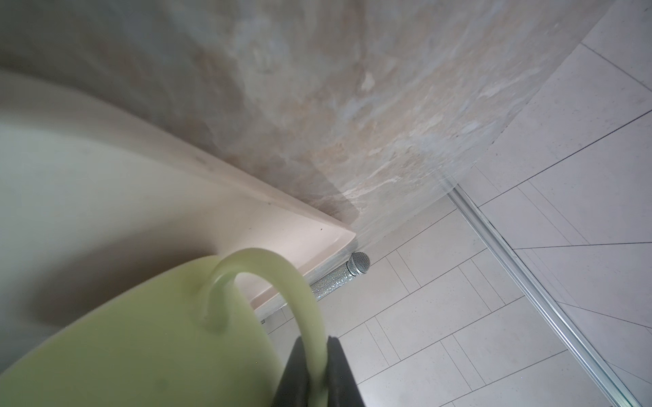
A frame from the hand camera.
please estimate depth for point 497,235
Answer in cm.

57.2 centimetres

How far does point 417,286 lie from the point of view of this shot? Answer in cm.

65.0 centimetres

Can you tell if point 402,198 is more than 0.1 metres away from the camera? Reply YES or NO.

YES

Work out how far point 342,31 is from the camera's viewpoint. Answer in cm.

5.7 centimetres

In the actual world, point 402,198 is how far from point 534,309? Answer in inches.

21.5 inches

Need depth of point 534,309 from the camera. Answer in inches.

21.9 inches

